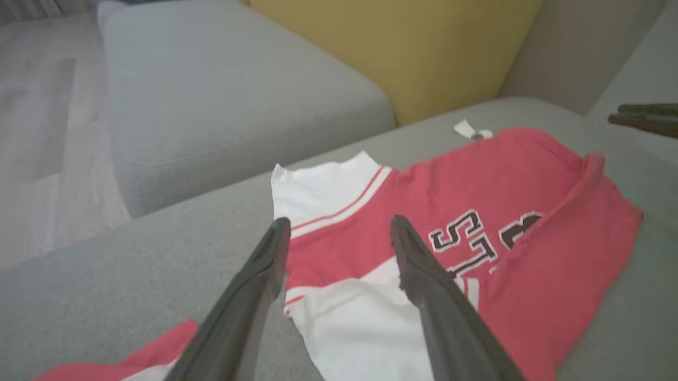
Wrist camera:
> dist the yellow cushion @ (397, 47) to the grey seat block @ (222, 90)?
(A) 386 mm
(B) 1488 mm
(C) 948 mm
(D) 605 mm
A
> Guess how far the white panel @ (360, 328) is from the lens.
(A) 192 mm
(B) 404 mm
A
> distance from the white panel @ (360, 328) to the spot at (494, 243)?
(A) 77 mm
(B) 111 mm
(C) 54 mm
(D) 159 mm
D
> Depth estimate for the grey seat block @ (222, 90), please.
(A) 486 mm
(B) 308 mm
(C) 195 mm
(D) 768 mm
A
> what is distance between the spot at (53, 311) and the spot at (408, 252)
(A) 297 mm
(B) 541 mm
A
> From the camera's point of view, how much farther is the spot at (535, 244) than the spot at (62, 368)?
(A) 94 mm
(B) 132 mm
(C) 66 mm
A
> Where along the depth axis is the spot at (494, 243), counting from the camera?
(A) 253 mm
(B) 146 mm
A
